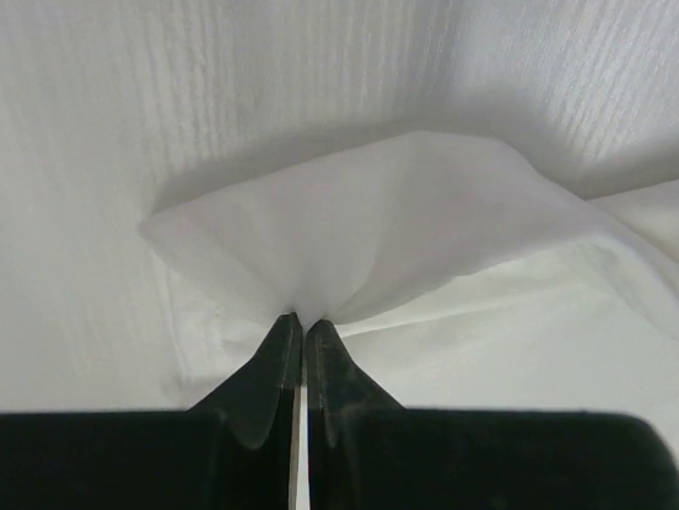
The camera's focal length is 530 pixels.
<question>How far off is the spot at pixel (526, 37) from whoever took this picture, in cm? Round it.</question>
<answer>13</answer>
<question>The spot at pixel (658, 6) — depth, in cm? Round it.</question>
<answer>13</answer>
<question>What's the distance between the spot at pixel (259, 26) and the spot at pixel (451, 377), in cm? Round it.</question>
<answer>14</answer>
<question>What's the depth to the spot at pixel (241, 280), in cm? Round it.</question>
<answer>17</answer>
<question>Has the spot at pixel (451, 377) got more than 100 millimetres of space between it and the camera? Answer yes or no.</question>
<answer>Yes.</answer>
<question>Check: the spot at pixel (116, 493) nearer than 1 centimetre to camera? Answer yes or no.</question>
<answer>No.</answer>
